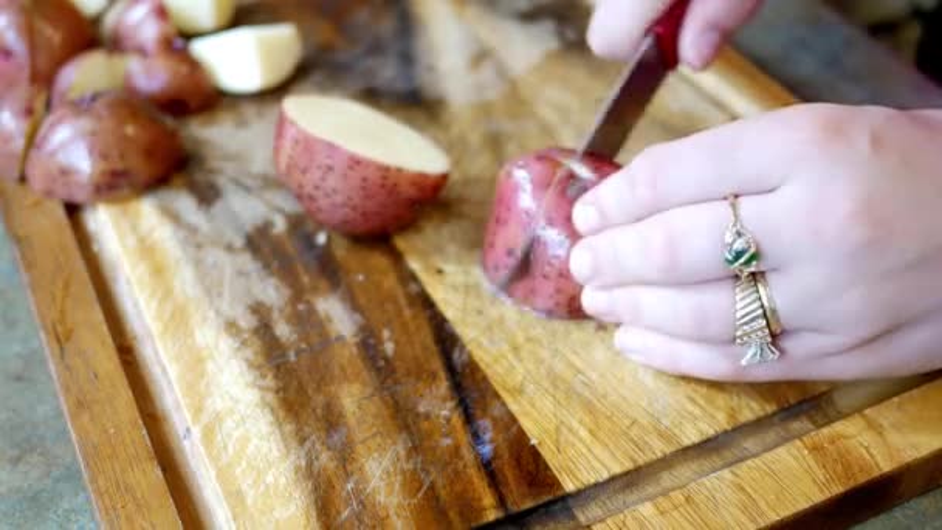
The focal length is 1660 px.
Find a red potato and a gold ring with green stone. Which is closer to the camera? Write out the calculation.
Red potato: at (355, 165), depth ≈ 52.6 cm
Gold ring with green stone: at (739, 245), depth ≈ 44.2 cm
Depths: 44.2 < 52.6
Closer to the camera: gold ring with green stone
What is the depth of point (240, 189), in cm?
55.6
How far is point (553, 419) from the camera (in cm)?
48.3
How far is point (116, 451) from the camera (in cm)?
46.3
